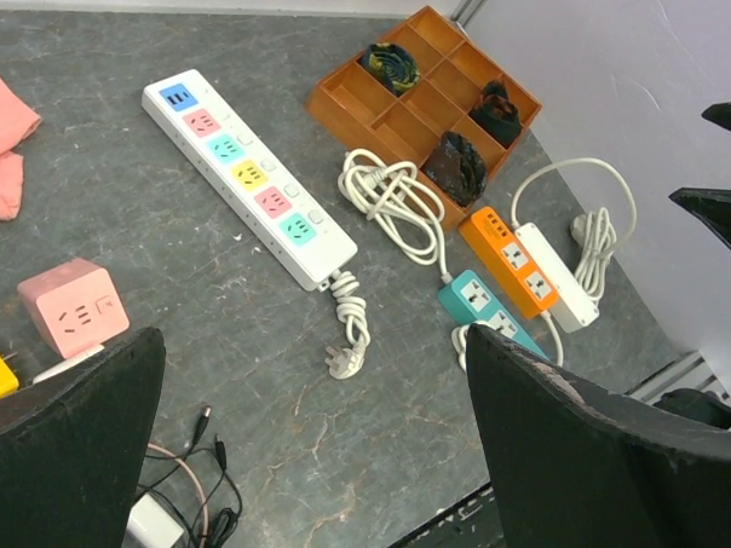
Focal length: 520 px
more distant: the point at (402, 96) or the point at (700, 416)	point at (402, 96)
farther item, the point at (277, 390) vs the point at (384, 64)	point at (384, 64)
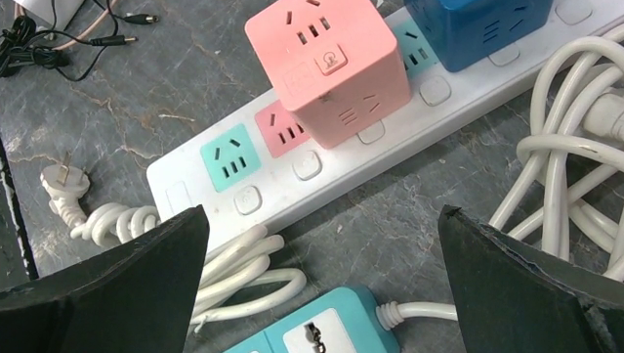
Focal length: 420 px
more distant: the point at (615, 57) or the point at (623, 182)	point at (623, 182)
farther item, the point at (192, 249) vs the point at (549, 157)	point at (549, 157)
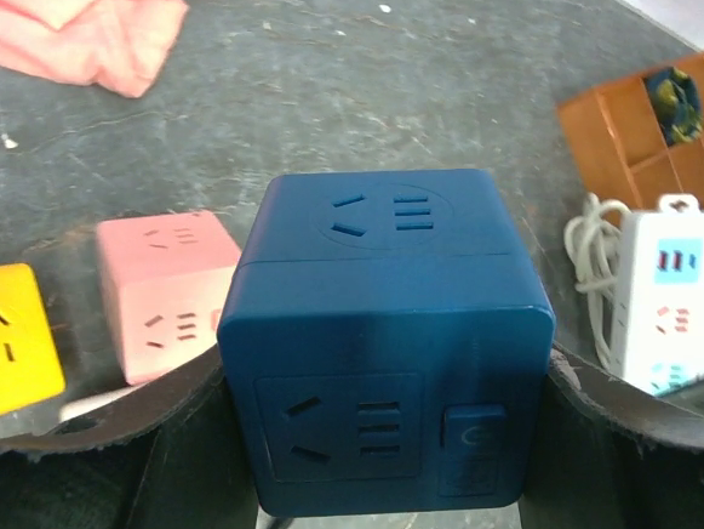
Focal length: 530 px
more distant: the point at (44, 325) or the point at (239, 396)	point at (44, 325)
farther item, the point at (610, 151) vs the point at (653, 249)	point at (610, 151)
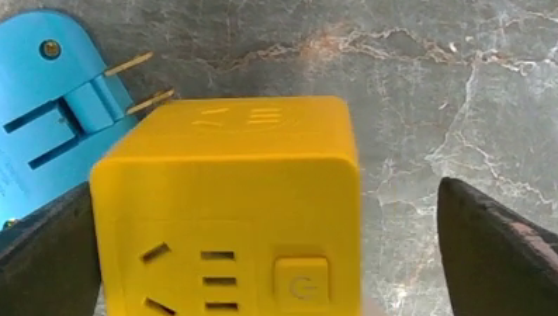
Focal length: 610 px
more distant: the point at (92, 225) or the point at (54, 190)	point at (54, 190)
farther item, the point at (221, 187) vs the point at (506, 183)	point at (506, 183)
